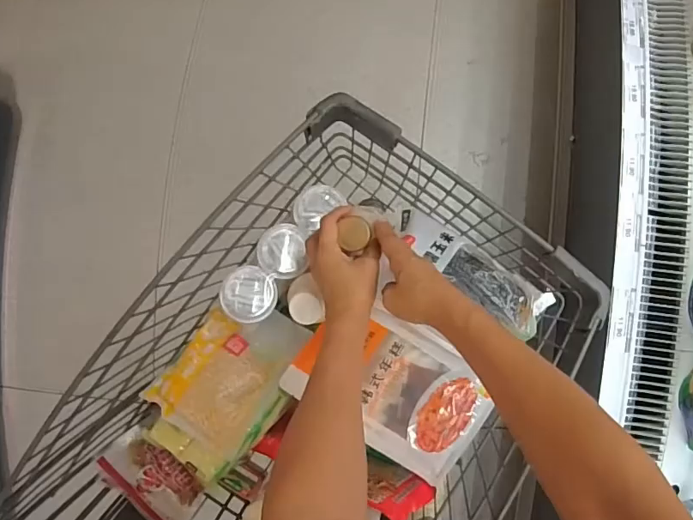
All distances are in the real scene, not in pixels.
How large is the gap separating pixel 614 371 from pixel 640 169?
334mm

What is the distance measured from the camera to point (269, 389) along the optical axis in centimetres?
66.6

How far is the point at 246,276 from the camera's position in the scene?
2.092ft

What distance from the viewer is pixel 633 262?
0.742 meters

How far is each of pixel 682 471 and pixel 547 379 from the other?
60.9 cm

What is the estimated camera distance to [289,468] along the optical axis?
36.0 centimetres

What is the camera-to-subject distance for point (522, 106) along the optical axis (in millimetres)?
1223

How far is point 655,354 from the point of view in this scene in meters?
0.734

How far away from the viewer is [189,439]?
62.0 centimetres

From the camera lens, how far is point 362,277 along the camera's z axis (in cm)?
53.8

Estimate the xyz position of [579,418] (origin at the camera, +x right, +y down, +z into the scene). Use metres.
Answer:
(0.150, 0.100, 0.305)

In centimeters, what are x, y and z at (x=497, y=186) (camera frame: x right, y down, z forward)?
(35.3, -18.4, 122.5)

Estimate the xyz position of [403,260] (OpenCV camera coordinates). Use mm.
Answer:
(56, 0, 528)

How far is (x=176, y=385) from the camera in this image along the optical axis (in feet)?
2.087

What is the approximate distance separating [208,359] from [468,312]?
0.364 meters
